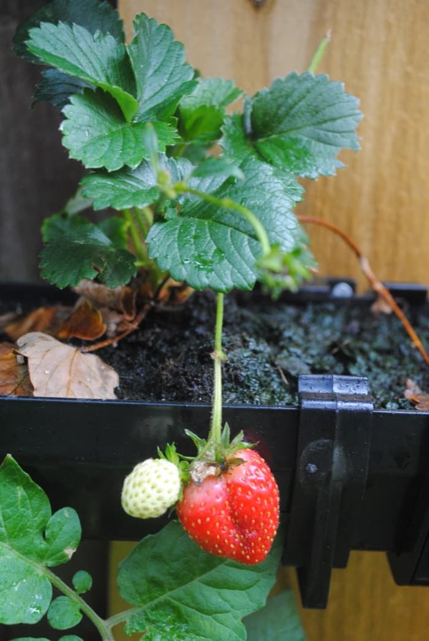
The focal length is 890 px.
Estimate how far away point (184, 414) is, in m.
0.339
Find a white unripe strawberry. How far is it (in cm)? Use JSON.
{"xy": [151, 488], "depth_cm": 30.3}
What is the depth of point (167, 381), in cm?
38.5
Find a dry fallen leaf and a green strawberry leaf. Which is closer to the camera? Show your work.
Dry fallen leaf: at (65, 370), depth ≈ 37.6 cm
Green strawberry leaf: at (225, 229), depth ≈ 33.1 cm
Depths: 33.1 < 37.6
Closer to the camera: green strawberry leaf
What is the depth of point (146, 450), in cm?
34.3
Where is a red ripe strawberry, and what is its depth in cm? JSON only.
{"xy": [234, 510], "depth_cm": 31.1}
